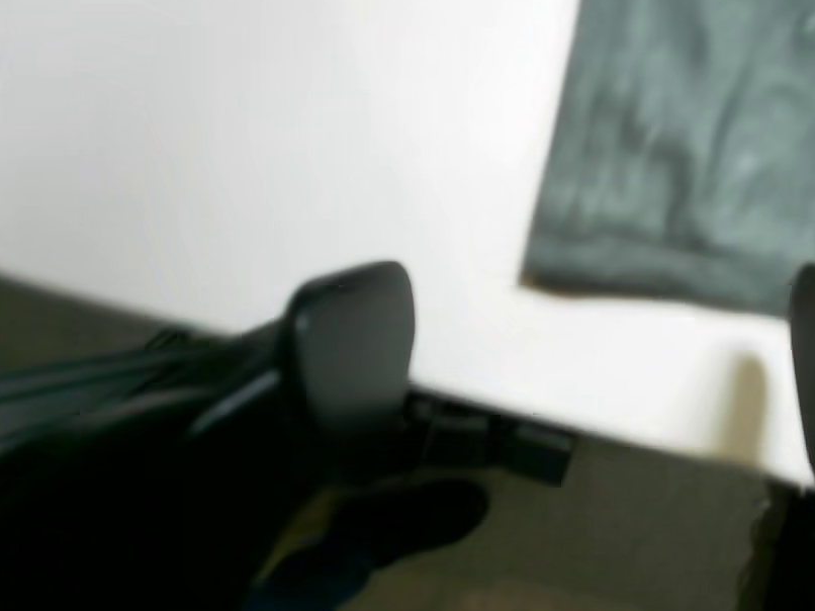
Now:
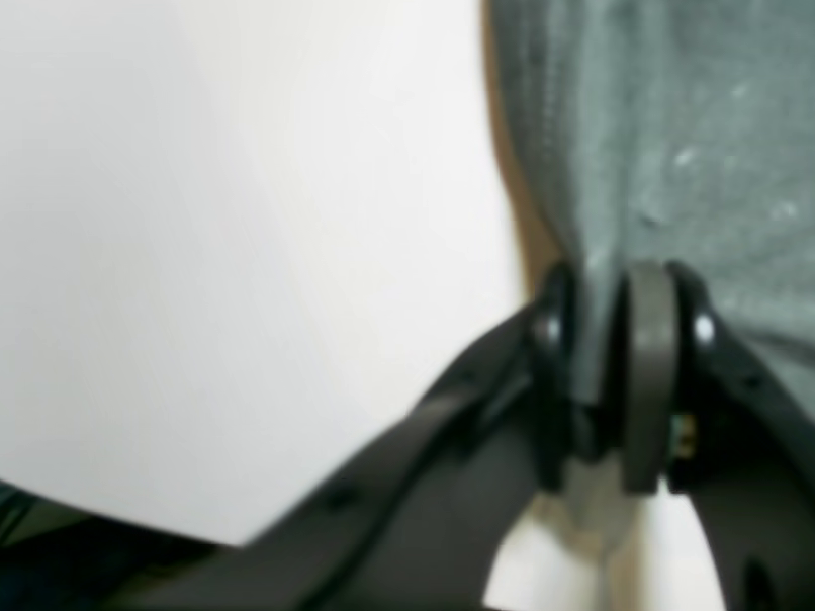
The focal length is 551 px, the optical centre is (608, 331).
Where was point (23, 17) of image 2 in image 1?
out of view
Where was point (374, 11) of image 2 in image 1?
out of view
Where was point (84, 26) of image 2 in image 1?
out of view
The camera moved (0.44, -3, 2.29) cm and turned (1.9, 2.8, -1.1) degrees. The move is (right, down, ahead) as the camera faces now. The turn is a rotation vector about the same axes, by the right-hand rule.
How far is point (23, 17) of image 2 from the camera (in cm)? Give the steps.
Same point in image 1: out of view, so can't triangulate
Estimated depth ≈ 13.0 cm
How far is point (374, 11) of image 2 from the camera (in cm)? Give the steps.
Same point in image 1: out of view, so can't triangulate
Estimated depth ≈ 12.7 cm
